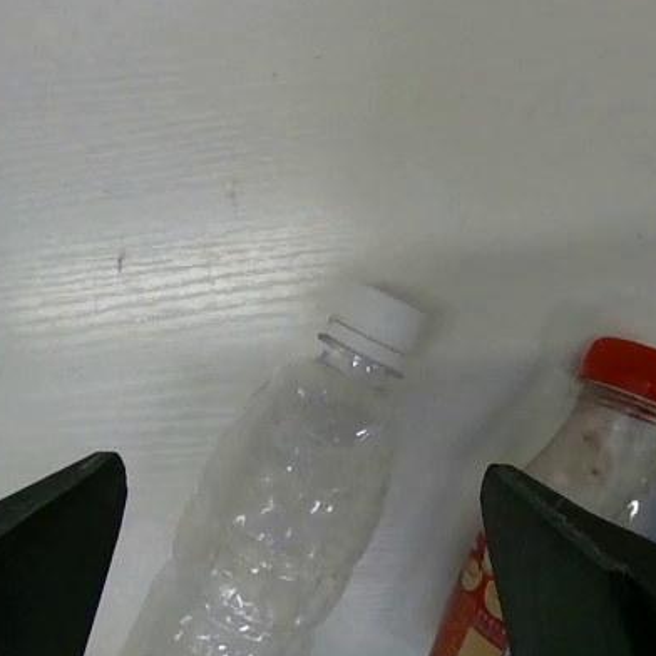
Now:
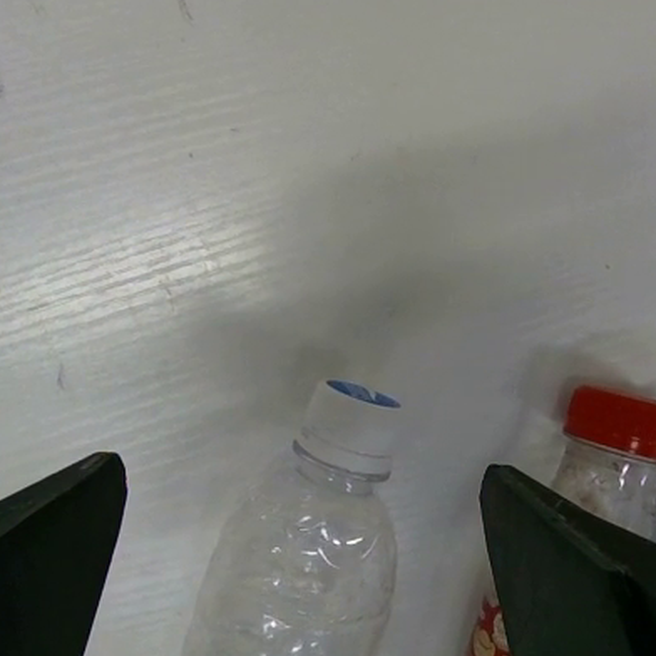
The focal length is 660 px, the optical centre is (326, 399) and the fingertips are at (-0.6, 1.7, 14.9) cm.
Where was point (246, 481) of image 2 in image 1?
[266, 372]
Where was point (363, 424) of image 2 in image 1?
[391, 320]
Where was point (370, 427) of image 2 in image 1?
[397, 323]
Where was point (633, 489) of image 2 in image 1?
[638, 434]
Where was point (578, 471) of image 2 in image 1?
[586, 412]
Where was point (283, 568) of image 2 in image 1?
[284, 466]
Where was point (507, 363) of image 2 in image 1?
[532, 311]
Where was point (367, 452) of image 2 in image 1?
[390, 345]
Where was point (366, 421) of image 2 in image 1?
[394, 318]
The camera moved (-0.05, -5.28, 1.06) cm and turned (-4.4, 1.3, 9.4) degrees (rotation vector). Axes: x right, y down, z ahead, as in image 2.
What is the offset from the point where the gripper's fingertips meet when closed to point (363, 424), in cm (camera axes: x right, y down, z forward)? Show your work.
In image 1: (391, 320)
Lens distortion: small
Corrected for the turn = (391, 320) rotated by (4.4, -1.3, -9.4) degrees = (359, 260)
Disparity in y = 260 - 424 = -164 px
Pixels from centre = 260 - 399 = -139 px
Depth = (focal length · move down - pixels from centre · move ahead) / disparity = (660 · (-5.28) - (-139) · 1.06) / (-164) = (-3484.8 - (-147.34)) / (-164) = -3337.46 / (-164) = 20.4 cm
Right of the camera = (x - centre x) · depth / focal length = (363 - 326) · 20.4 / 660 = 1.1 cm
Down from the camera = (y - centre y) · depth / focal length = (424 - 399) · 20.4 / 660 = 0.8 cm
Offset = (right, down, depth) - fingertips = (1.1, 0.8, 20.4) - (-0.6, 1.7, 14.9) = (1.7, -0.9, 5.5) cm
Is that point where the fingertips would close? no
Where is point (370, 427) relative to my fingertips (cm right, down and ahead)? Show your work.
In image 1: (397, 323)
Lens distortion: small
Corrected for the turn = (397, 323) rotated by (4.4, -1.3, -9.4) degrees = (365, 262)
Disparity in y = 262 - 427 = -165 px
Pixels from centre = 262 - 399 = -137 px
Depth = (focal length · move down - pixels from centre · move ahead) / disparity = (660 · (-5.28) - (-137) · 1.06) / (-165) = (-3484.8 - (-145.22)) / (-165) = -3339.58 / (-165) = 20.2 cm
Right of the camera = (x - centre x) · depth / focal length = (370 - 326) · 20.2 / 660 = 1.3 cm
Down from the camera = (y - centre y) · depth / focal length = (427 - 399) · 20.2 / 660 = 0.9 cm
Offset = (right, down, depth) - fingertips = (1.3, 0.9, 20.2) - (-0.6, 1.7, 14.9) = (1.9, -0.8, 5.3) cm
Is that point where the fingertips would close? no
